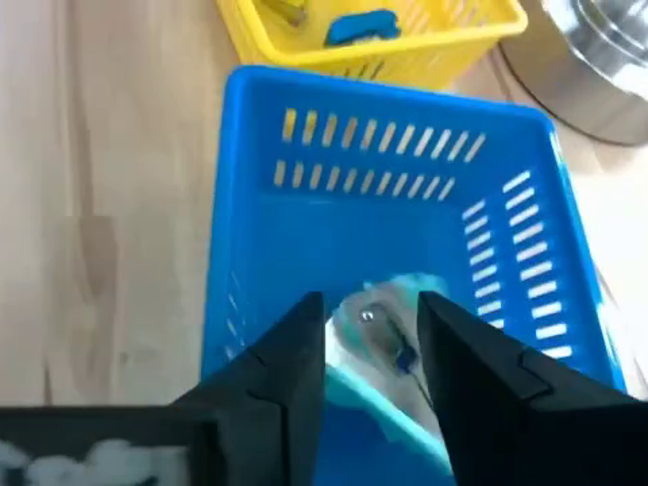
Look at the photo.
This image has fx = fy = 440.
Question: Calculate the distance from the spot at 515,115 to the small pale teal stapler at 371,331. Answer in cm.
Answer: 9.0 cm

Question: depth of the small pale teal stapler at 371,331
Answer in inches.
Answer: 5.6 in

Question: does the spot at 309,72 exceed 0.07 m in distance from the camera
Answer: Yes

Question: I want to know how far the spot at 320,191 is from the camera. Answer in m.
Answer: 0.181 m

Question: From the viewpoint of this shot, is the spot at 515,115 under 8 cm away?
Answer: No

